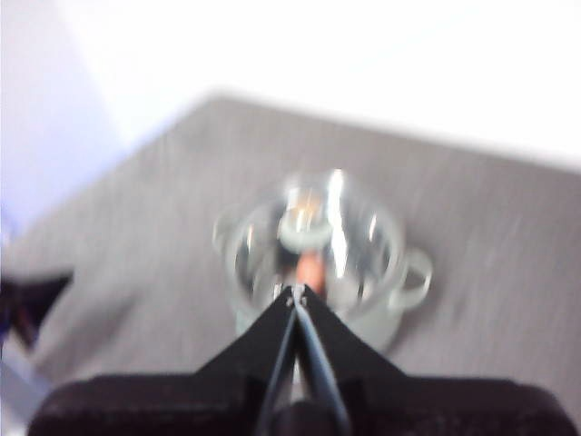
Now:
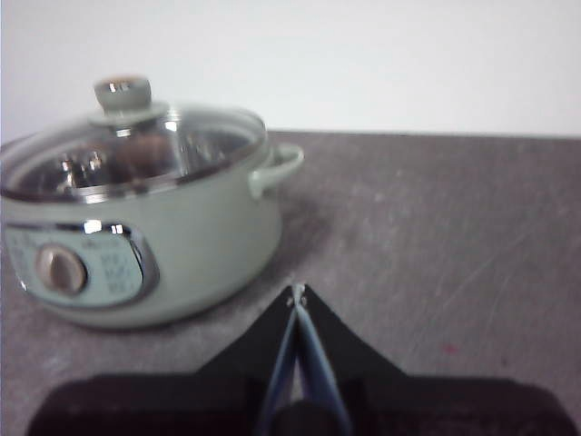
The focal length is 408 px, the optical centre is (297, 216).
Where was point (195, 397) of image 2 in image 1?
on the gripper
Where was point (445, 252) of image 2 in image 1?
[534, 343]
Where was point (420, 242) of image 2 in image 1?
[516, 327]
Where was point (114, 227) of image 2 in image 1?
hidden
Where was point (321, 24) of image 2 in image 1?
[467, 56]
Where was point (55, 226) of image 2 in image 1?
hidden
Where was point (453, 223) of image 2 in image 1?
[550, 310]
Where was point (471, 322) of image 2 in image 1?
hidden
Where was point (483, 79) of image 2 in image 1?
out of view
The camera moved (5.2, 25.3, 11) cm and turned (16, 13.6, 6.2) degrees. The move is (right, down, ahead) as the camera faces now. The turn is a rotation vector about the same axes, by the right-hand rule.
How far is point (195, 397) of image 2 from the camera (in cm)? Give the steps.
In image 1: it moves with the camera, so can't triangulate
Estimated depth: about 5.4 cm
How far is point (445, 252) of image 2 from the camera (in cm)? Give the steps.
In image 1: (534, 343)
Lens distortion: small
Corrected for the turn = (534, 343) rotated by (-16, -13.6, -6.2) degrees = (456, 437)
Parallax in y = 437 - 252 = 185 px
Pixels from centre = 437 - 216 = 221 px
Depth = (focal length * move down - pixels from centre * move ahead) / parallax = (408 * 25.3 - 221 * 11) / 185 = (10322.4 - 2431) / 185 = 7891.4 / 185 = 42.7 cm
